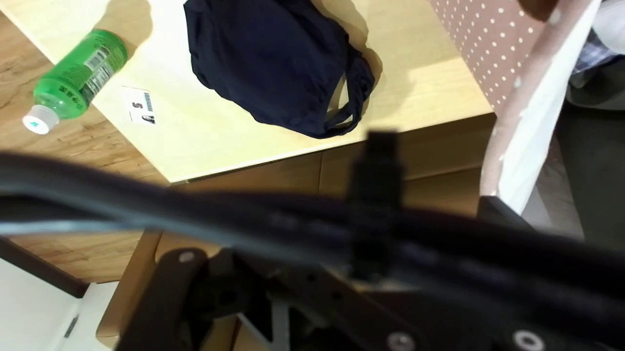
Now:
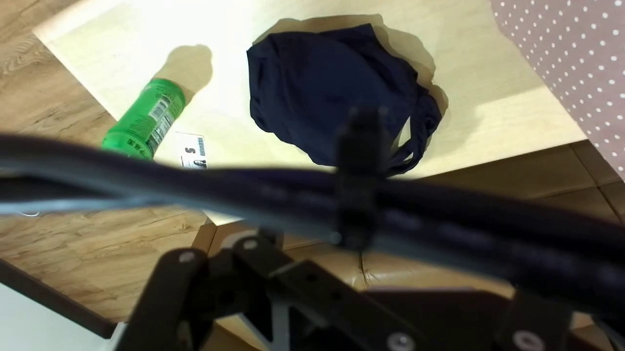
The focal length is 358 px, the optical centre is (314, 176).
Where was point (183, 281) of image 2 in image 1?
on the gripper
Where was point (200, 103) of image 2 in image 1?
[144, 57]
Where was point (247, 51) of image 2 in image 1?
[184, 5]
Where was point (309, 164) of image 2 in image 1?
[252, 122]
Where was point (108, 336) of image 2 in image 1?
[80, 296]
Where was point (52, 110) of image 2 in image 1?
[9, 64]
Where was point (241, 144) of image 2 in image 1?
[187, 100]
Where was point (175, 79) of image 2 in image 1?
[116, 31]
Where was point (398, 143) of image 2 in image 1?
[338, 105]
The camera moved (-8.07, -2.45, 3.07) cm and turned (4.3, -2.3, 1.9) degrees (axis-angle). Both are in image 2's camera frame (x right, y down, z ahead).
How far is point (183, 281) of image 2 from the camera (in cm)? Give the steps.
In image 1: it moves with the camera, so can't triangulate
Estimated depth ~ 9.7 cm
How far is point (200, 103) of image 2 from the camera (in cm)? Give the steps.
In image 1: (144, 57)
Lens distortion: small
Corrected for the turn = (144, 57) rotated by (-4.3, 2.3, -1.9) degrees = (161, 93)
Disparity in x = 161 - 200 = -39 px
Pixels from centre = 161 - 314 = -153 px
Depth = (focal length * move right - pixels from centre * move ahead) / disparity = (358 * (-8.07) - (-153) * 3.07) / (-39) = (-2889.06 - (-469.71)) / (-39) = -2419.35 / (-39) = 62.0 cm
